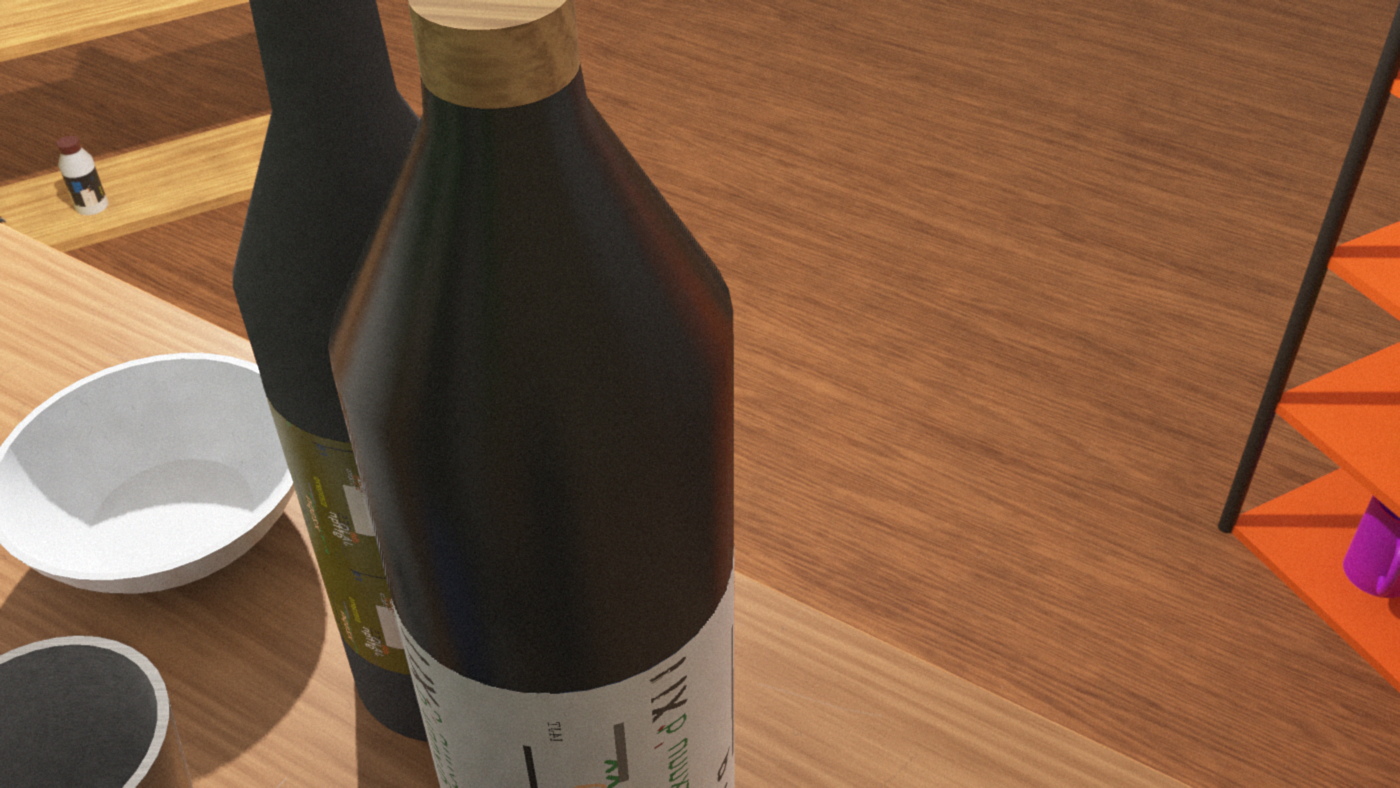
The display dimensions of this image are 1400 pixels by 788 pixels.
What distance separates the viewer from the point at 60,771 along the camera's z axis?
43.8cm

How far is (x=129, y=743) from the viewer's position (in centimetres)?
43.9

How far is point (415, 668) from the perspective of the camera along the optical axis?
362 mm

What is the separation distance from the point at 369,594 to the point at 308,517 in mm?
31

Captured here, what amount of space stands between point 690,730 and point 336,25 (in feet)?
0.642

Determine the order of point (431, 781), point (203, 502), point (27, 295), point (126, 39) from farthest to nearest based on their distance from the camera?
1. point (126, 39)
2. point (27, 295)
3. point (203, 502)
4. point (431, 781)

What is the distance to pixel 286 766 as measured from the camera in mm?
502

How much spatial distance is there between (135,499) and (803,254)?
1.528 m

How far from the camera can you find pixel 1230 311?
194.4cm

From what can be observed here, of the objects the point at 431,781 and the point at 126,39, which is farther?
the point at 126,39

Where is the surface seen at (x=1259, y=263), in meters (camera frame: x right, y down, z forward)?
(0.783, -0.183, 2.017)

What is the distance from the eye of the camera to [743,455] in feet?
5.784

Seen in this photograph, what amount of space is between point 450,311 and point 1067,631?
4.552ft

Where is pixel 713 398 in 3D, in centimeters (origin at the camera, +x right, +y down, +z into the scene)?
(0.3, 0.1, 30.5)

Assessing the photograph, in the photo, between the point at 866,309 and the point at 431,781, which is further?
the point at 866,309

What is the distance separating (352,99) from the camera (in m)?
0.356

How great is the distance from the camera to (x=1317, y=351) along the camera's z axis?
1.882 metres
